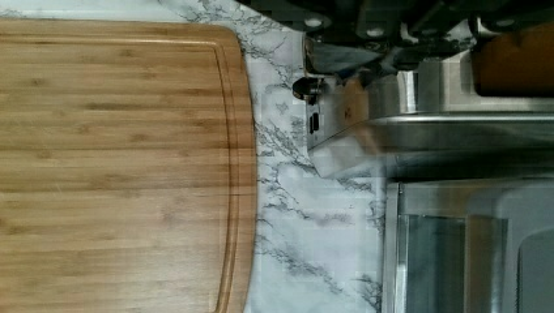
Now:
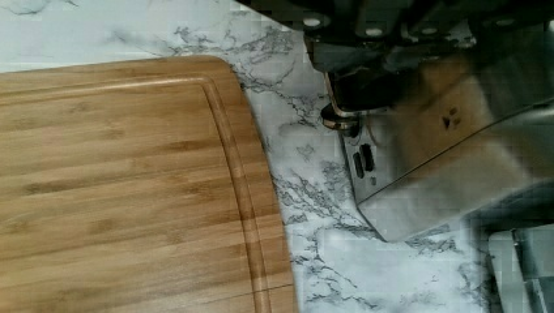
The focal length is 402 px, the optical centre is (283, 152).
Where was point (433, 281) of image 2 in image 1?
[349, 208]
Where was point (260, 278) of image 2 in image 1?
[235, 187]
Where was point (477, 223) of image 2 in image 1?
[390, 176]
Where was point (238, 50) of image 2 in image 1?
[244, 21]
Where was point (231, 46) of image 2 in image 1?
[240, 17]
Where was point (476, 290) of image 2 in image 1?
[377, 219]
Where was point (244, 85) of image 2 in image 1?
[245, 50]
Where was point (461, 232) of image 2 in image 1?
[378, 180]
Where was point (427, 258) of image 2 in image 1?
[350, 193]
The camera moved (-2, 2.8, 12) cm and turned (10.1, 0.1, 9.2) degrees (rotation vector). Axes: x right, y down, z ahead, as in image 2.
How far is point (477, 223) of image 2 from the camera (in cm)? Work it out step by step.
Match in image 1: (390, 176)
Lens distortion: small
Corrected for the turn = (390, 176) rotated by (-10.1, -0.1, -9.2) degrees = (400, 230)
Parallax in x = 400 − 477 = -77 px
Pixels from centre = 400 − 283 = 117 px
Depth = (focal length × move right − pixels from centre × move ahead) ÷ parallax = (402 × (-2) − 117 × 12) ÷ (-77) = (-804 − 1404) ÷ (-77) = -2208 ÷ (-77) = 28.7 cm
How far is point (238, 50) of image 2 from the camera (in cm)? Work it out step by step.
Match in image 1: (244, 21)
Lens distortion: small
Corrected for the turn = (244, 21) rotated by (-10.1, -0.1, -9.2) degrees = (231, 103)
Parallax in y = 103 − 50 = 53 px
Pixels from centre = 103 − 152 = -49 px
Depth = (focal length × move down − pixels from centre × move ahead) ÷ parallax = (402 × 2.8 − (-49) × 12) ÷ 53 = (1125.6 − (-588)) ÷ 53 = 1713.6 ÷ 53 = 32.3 cm
